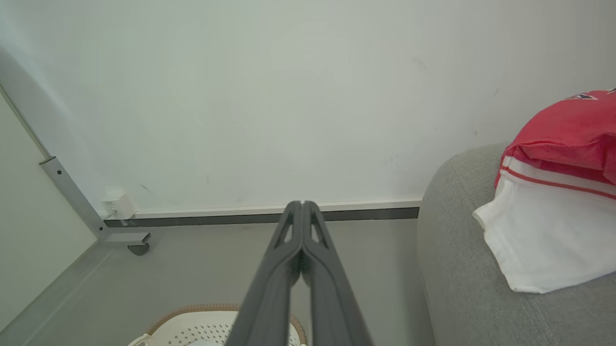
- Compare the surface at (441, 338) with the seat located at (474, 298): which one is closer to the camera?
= seat located at (474, 298)
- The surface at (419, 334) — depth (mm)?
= 471
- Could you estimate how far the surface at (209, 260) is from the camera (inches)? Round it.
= 30
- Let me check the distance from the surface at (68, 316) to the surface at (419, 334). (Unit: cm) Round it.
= 92
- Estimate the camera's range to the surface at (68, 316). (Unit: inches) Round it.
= 26
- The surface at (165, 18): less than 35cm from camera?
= no
